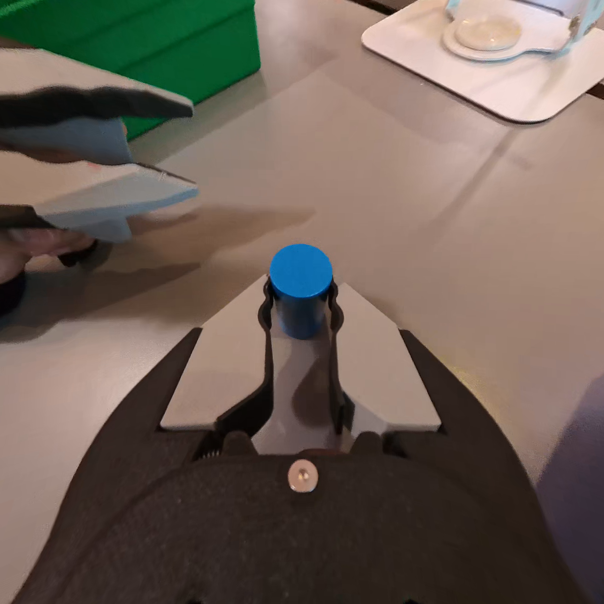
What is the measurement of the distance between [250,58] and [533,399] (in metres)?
0.40

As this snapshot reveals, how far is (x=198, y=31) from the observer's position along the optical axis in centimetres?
23.3

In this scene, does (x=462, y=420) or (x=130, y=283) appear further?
(x=130, y=283)

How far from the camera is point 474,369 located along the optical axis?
0.15 meters

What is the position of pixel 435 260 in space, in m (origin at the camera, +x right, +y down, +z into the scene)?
(0.096, -0.030, 0.182)

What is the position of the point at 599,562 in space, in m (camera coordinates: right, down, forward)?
(0.137, 0.120, 0.116)

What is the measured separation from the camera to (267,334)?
0.312 ft

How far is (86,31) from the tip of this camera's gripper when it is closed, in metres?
0.25

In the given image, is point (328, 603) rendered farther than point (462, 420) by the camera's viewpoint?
No

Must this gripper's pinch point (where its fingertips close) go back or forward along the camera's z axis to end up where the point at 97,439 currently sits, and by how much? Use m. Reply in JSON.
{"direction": "back", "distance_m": 0.093}

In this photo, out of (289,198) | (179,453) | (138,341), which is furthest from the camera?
(289,198)

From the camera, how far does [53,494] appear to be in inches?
5.77

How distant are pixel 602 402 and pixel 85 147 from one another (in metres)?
0.32

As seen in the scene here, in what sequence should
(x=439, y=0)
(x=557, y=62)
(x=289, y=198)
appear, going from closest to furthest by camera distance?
(x=289, y=198) → (x=557, y=62) → (x=439, y=0)

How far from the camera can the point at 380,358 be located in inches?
3.21

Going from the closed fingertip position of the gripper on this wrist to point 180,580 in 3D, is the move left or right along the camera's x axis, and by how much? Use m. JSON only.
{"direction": "left", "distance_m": 0.018}

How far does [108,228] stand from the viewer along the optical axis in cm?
14.4

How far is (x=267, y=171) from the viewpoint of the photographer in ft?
0.76

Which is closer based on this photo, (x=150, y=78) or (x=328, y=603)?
(x=328, y=603)

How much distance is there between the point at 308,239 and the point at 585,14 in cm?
30.0

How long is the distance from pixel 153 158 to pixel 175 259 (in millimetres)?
128

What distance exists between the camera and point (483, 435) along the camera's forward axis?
0.200ft

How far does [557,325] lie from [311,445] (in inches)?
6.61

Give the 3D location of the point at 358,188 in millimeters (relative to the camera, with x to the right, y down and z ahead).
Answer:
(48, -95, 214)

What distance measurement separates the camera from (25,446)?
0.519 feet

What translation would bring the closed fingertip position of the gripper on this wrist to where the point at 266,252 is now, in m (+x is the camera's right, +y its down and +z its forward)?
(-0.027, -0.024, 0.045)

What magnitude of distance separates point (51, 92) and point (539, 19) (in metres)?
0.45
